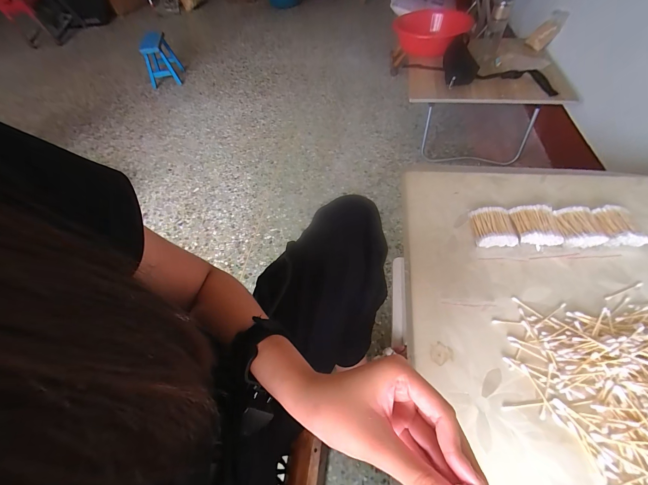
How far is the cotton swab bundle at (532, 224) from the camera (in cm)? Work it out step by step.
Endpoints: (522, 205), (540, 249)
True size ≈ 8.2 cm
Apparent size = √((540 - 522)² + (249 - 205)²) = 48 px
Focal length ≈ 280 px
Distance from the camera = focal length × true size / apparent size = 280 × 8.2 / 48 = 47.8 cm
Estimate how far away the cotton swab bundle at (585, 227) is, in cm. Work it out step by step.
Endpoints: (554, 211), (608, 240)
True size ≈ 10.5 cm
Apparent size = √((608 - 554)² + (240 - 211)²) = 61 px
Distance from the camera = focal length × true size / apparent size = 280 × 10.5 / 61 = 48.2 cm
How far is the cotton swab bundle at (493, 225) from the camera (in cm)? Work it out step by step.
Endpoints: (469, 213), (518, 243)
True size ≈ 10.1 cm
Apparent size = √((518 - 469)² + (243 - 213)²) = 57 px
Distance from the camera = focal length × true size / apparent size = 280 × 10.1 / 57 = 49.6 cm
